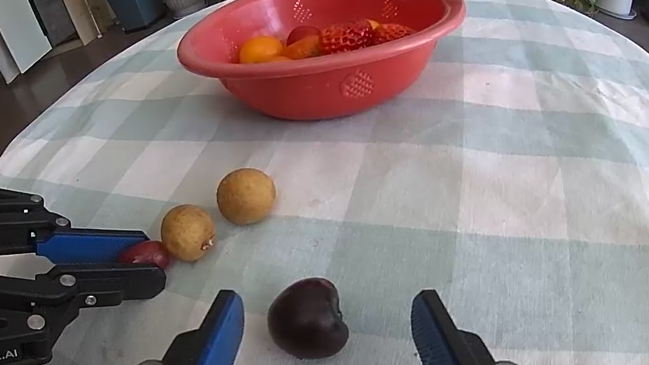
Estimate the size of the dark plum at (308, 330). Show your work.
Real size ≈ 2.9 cm
Endpoints: (294, 283), (317, 359)
Size in pixels = √((317 − 294)² + (359 − 283)²) = 79 px
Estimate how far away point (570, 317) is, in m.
0.123
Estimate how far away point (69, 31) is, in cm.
248.8
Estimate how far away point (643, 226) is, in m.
0.138
